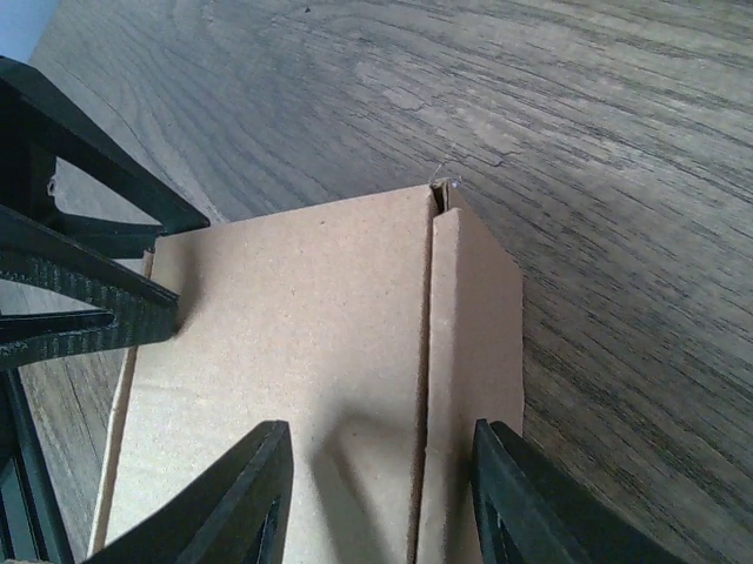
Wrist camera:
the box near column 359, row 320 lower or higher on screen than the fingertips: higher
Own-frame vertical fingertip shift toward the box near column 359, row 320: up
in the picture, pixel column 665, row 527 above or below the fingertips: below
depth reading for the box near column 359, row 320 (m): 0.102
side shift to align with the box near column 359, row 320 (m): left 0.005
